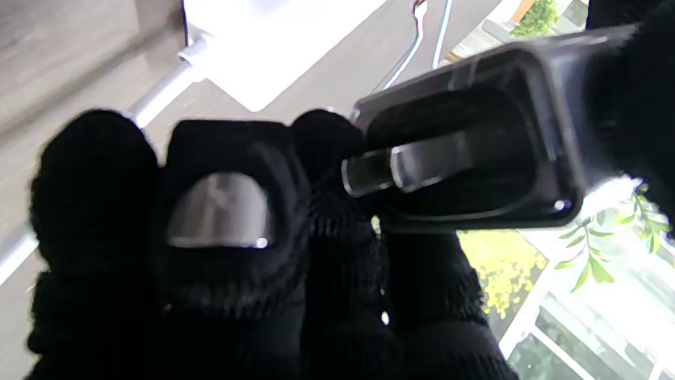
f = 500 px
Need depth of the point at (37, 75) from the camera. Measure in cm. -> About 12.8 centimeters
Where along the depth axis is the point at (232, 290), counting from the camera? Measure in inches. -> About 2.3 inches
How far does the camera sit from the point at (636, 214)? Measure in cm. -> About 85.9 centimeters
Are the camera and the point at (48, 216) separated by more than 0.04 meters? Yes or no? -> Yes
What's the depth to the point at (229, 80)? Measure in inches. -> About 6.4 inches
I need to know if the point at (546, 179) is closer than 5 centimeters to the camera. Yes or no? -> No
